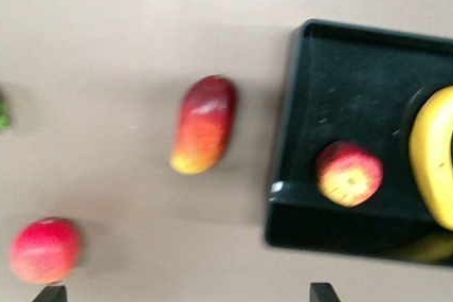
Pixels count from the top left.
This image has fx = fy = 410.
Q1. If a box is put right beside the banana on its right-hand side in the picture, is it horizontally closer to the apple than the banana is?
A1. no

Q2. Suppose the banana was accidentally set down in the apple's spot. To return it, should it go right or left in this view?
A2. right

